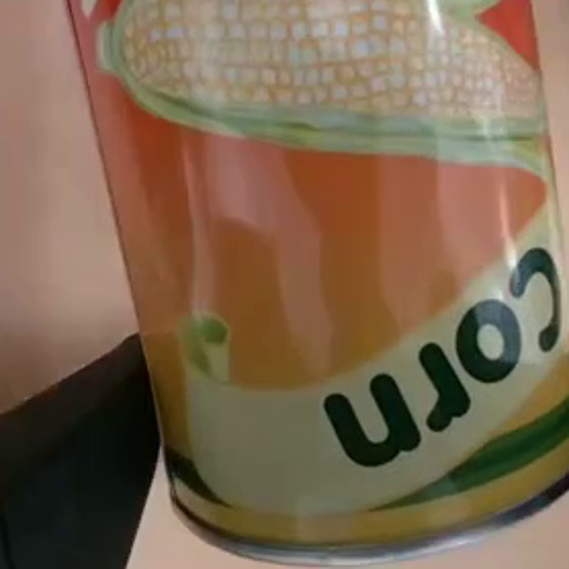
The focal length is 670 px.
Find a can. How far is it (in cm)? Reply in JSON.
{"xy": [299, 5], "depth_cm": 7.3}
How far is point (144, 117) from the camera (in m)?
0.08
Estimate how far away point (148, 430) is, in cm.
9.3
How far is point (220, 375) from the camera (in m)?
0.08
